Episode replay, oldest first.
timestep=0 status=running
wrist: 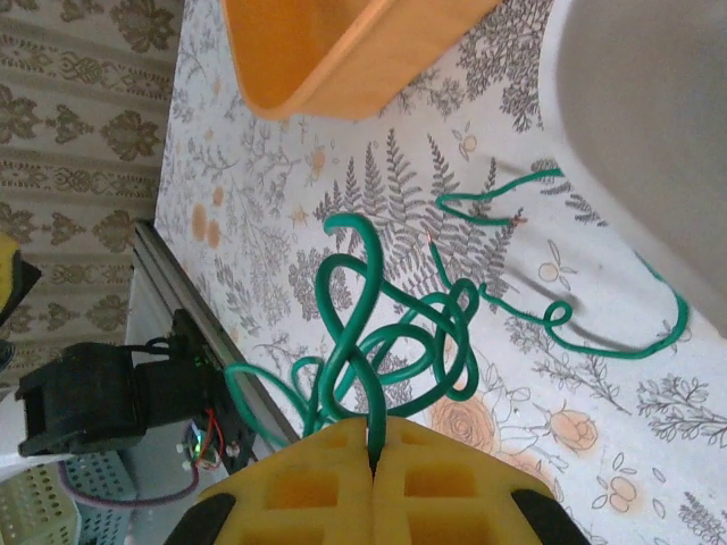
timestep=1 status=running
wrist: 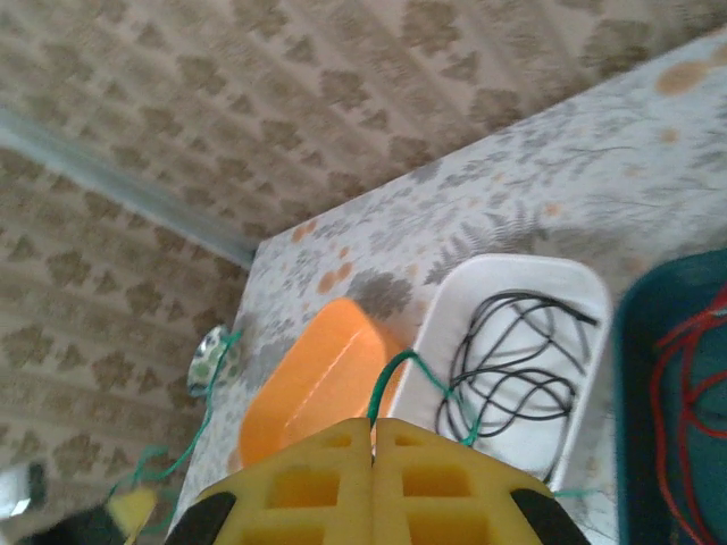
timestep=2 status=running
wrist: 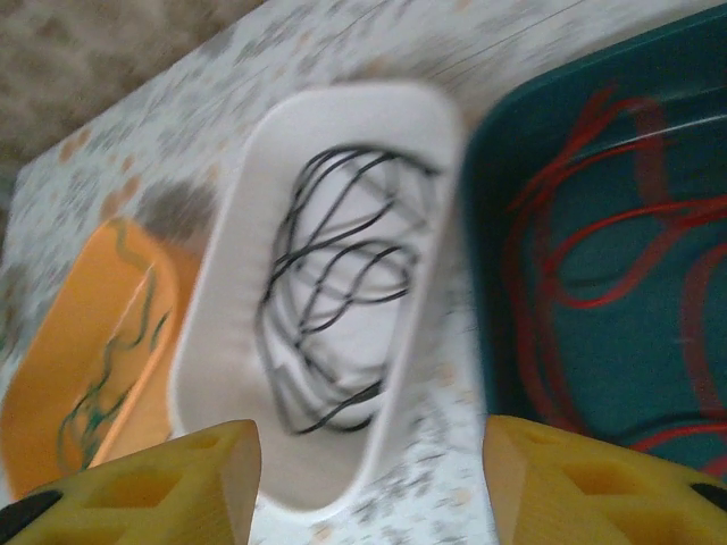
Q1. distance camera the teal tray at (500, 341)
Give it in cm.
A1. The camera is 20.8 centimetres from the teal tray at (500, 341).

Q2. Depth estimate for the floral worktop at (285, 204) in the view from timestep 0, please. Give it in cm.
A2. Looks like 34.1 centimetres.

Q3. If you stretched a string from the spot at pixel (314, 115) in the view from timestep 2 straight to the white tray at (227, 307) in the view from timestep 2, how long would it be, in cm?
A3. Around 14.3 centimetres, point to point.

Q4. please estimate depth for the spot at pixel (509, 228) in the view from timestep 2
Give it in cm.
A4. It's about 25.1 centimetres away.

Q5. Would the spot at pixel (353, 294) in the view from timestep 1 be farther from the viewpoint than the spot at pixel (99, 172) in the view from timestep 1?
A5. No.

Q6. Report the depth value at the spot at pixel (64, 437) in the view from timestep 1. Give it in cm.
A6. The depth is 70.7 centimetres.

